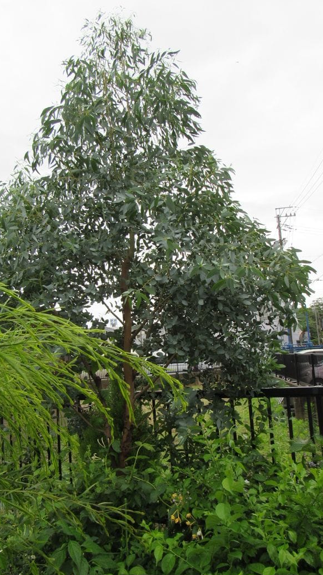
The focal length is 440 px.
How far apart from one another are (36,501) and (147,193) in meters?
1.53

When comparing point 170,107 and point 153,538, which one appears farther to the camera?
point 170,107

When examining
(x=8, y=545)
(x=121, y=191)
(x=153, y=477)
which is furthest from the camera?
(x=121, y=191)

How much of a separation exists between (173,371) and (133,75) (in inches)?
70.3

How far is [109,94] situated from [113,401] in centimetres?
179

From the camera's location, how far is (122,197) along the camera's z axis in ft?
7.29

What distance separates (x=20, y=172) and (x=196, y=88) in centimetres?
123

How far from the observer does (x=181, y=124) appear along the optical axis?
2745 mm

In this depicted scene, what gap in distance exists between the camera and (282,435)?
2.44m

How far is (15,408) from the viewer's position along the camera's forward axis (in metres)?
1.32

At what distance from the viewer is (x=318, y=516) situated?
1.63 m

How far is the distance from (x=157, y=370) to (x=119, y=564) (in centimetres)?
79

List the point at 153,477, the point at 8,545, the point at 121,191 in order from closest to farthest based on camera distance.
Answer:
the point at 8,545
the point at 153,477
the point at 121,191

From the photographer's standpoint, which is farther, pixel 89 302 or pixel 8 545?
pixel 89 302

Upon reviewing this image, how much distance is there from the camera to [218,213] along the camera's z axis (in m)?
2.59

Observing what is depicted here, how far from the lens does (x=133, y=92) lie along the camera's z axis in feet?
8.49

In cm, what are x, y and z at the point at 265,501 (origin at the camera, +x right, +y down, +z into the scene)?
(42, 86, 179)

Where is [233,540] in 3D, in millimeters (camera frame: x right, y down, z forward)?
(253, 894, 1566)

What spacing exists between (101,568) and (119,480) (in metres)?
0.37

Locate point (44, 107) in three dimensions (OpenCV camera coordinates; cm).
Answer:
(-68, -105, 257)

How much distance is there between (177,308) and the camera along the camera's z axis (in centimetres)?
246

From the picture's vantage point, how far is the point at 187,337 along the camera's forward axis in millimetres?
2391

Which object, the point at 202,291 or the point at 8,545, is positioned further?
the point at 202,291
